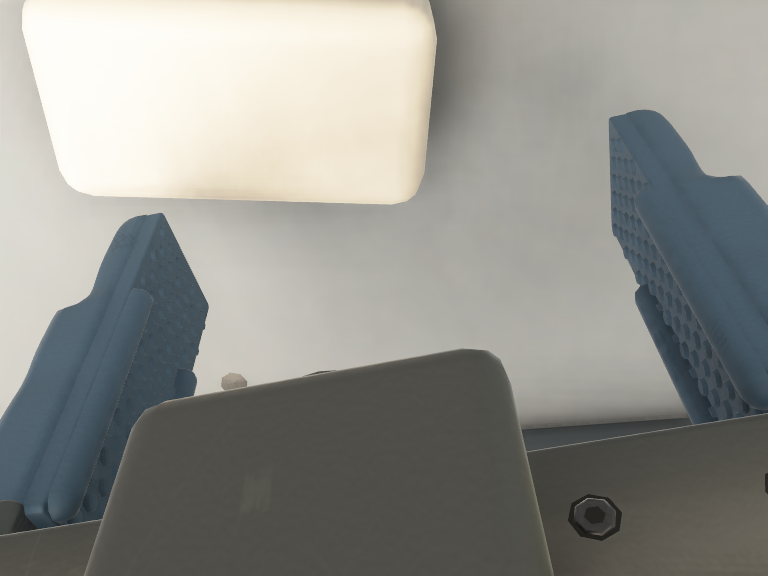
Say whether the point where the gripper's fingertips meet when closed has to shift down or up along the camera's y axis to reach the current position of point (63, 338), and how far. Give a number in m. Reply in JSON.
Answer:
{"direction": "down", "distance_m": 0.024}

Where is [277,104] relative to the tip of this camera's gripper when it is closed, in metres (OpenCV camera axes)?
(-0.025, -0.026, 0.002)

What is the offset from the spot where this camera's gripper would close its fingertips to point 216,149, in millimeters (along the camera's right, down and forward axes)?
(-41, -17, 8)

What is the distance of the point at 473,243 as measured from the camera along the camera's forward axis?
0.221 metres

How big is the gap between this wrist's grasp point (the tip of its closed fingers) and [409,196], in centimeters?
2.2

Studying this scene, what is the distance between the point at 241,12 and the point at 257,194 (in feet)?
0.141

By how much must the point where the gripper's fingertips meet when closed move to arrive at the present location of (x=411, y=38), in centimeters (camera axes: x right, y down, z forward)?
(0.4, -3.8, -0.6)

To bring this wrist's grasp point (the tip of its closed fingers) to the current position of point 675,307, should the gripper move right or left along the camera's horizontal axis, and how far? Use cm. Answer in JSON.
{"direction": "right", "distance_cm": 4.7}

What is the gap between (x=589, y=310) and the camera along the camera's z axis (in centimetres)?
23.9

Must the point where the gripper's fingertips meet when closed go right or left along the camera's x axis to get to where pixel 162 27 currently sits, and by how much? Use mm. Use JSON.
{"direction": "left", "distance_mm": 48}

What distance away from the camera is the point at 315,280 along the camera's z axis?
0.228 meters

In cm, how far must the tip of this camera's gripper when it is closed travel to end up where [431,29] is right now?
4.2

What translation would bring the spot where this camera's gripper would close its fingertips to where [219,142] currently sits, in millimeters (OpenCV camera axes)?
(-40, -18, 7)

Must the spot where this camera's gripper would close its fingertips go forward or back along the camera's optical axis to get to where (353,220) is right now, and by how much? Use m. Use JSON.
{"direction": "forward", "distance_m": 0.057}

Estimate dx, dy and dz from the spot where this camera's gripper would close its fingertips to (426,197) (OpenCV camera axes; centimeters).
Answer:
(1.1, -1.1, 5.2)

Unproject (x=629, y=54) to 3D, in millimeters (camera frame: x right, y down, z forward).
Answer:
(64, -60, 185)

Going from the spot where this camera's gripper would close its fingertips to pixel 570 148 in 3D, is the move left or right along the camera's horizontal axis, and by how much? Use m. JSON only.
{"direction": "right", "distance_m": 0.051}

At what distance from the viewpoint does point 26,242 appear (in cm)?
21.7

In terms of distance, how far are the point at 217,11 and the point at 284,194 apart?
4.5 cm

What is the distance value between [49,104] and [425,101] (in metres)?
0.084
